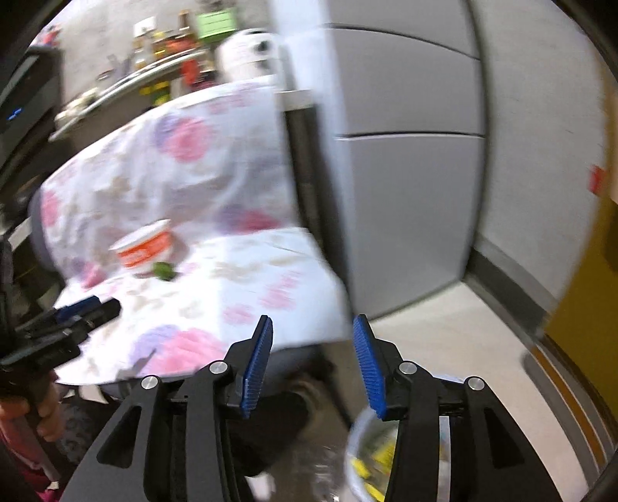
- How far apart, point to point, are the cup at pixel 143,247 and the grey fridge at pixel 406,173?
- approximately 61.4 centimeters
- Camera distance of the grey fridge at pixel 406,173?
- approximately 53.7 centimeters
- Kindly provide the distance between the spot at pixel 481,123 and the spot at pixel 365,205.
- approximately 50.1 centimeters
- Next, the distance between the spot at pixel 355,83 and the spot at pixel 119,362.
- approximately 64.6 centimeters
